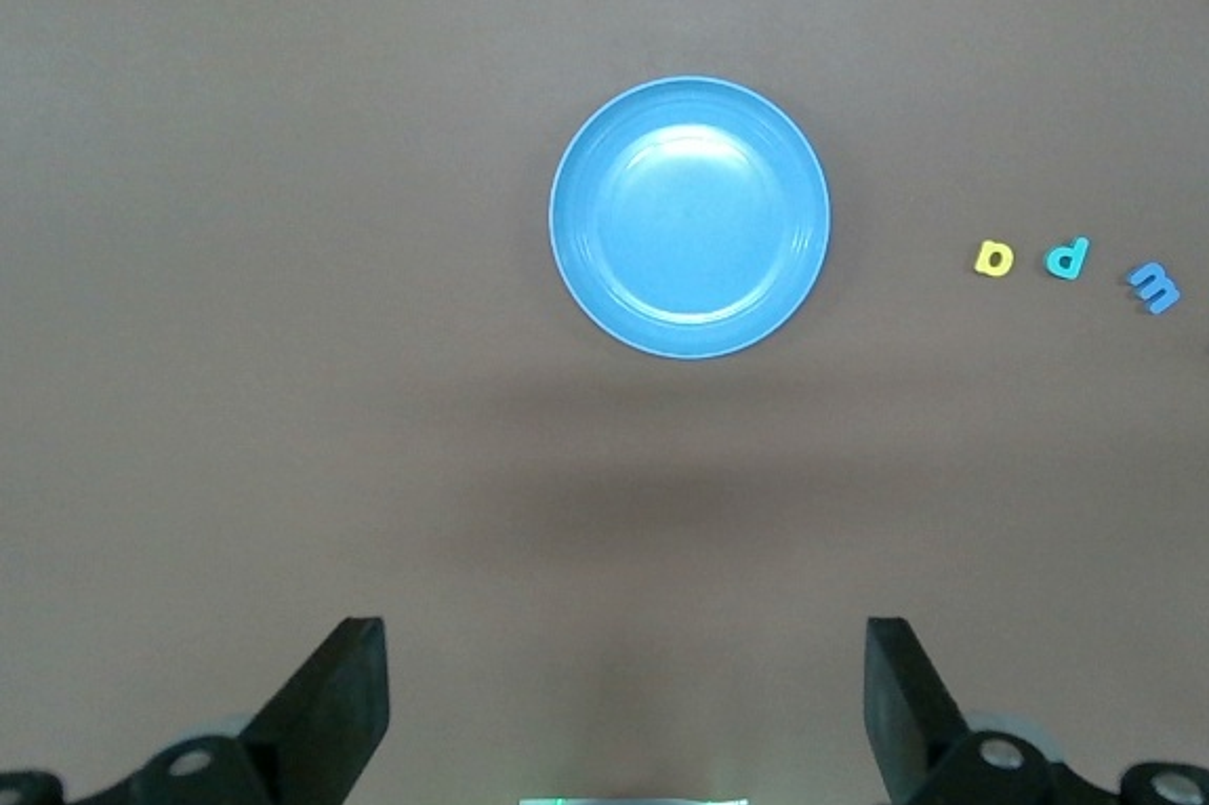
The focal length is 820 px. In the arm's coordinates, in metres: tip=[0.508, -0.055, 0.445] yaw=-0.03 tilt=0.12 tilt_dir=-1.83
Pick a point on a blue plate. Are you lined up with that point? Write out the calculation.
Blue plate: pixel (690, 217)
Going straight down, the gripper lands at: (682, 287)
Error right in the image ≈ 0.006 m
Error up in the image ≈ 0.050 m
Image right, in the arm's axes = (cos(yaw), sin(yaw)) = (cos(-0.03), sin(-0.03)) = (1.000, -0.030)
Image up, in the arm's axes = (-sin(yaw), cos(yaw)) = (0.030, 1.000)
Move = error right × image right + error up × image up = 0.006 × (1.000, -0.030) + 0.050 × (0.030, 1.000) = (0.007, 0.050) m
Target = tip + move = (0.508, -0.055) + (0.007, 0.050) = (0.515, -0.005) m
Distance to move = √(0.007² + 0.050²) = 0.050 m
Lined up (within 0.02 m)? 0.050 ≥ 0.02, so no
